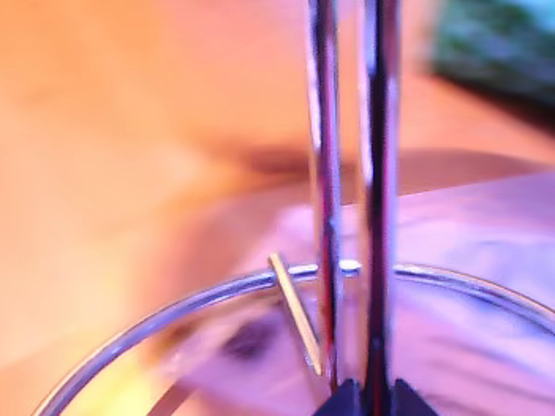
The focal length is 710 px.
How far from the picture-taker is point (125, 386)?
7.18 inches

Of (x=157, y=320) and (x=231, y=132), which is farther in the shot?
(x=231, y=132)

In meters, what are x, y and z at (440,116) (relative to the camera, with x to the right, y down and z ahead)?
(0.058, -0.033, 0.254)

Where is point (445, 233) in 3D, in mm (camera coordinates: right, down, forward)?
(49, 7, 205)

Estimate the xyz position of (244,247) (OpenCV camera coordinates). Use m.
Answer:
(-0.010, 0.012, 0.217)

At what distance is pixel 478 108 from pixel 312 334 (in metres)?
0.120

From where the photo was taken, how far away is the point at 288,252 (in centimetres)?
21.2

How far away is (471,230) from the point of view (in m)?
0.204

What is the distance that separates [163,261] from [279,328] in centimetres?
4.8

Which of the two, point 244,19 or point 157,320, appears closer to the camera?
point 157,320

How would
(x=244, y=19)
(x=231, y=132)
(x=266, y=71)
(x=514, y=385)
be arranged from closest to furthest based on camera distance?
(x=514, y=385)
(x=231, y=132)
(x=266, y=71)
(x=244, y=19)

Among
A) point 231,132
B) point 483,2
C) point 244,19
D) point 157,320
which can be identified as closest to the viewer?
point 157,320

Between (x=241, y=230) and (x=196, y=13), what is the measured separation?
0.171 metres

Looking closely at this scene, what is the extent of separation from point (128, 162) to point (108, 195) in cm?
1.9

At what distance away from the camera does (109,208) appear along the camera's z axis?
9.65 inches

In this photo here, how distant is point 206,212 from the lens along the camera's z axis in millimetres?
233

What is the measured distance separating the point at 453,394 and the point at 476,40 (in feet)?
0.425

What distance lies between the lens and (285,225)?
221 millimetres

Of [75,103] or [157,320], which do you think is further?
[75,103]

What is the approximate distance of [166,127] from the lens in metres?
0.280

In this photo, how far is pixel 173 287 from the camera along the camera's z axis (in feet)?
0.685

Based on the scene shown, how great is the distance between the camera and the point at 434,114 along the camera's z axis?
25.6cm
